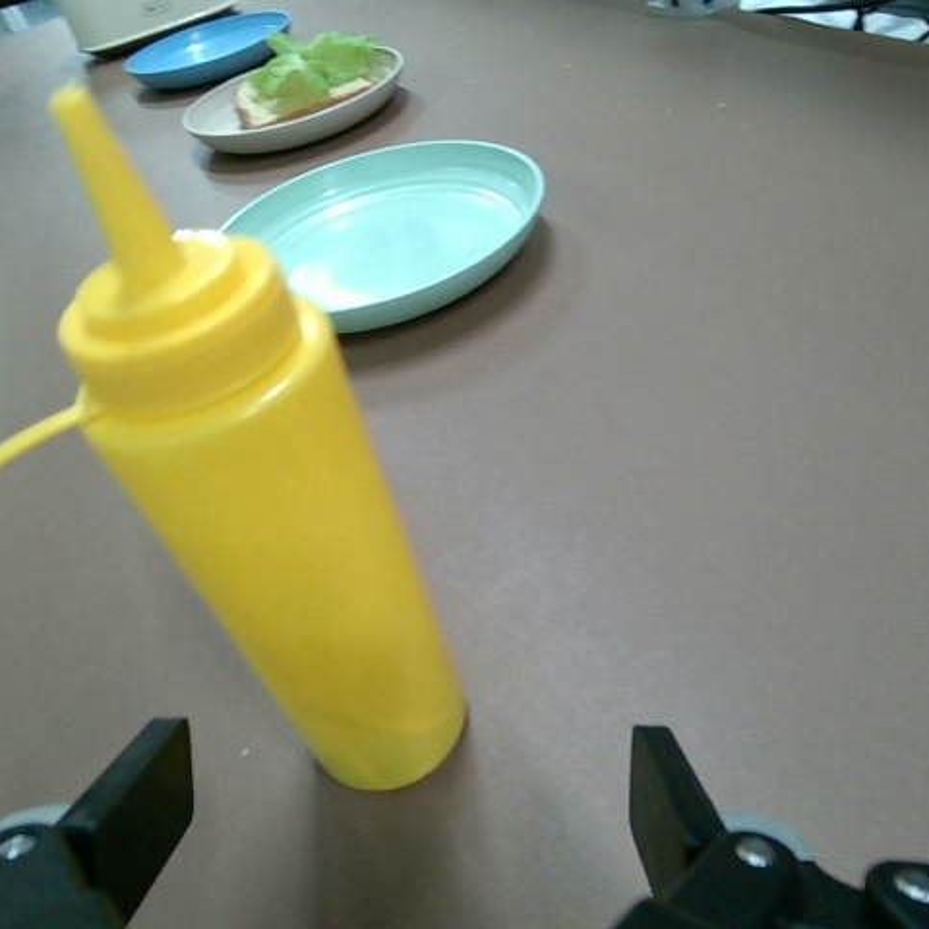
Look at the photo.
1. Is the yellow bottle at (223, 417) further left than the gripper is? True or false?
True
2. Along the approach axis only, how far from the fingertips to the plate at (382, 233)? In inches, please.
12.2 in
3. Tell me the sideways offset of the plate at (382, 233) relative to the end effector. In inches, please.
1.5 in to the left
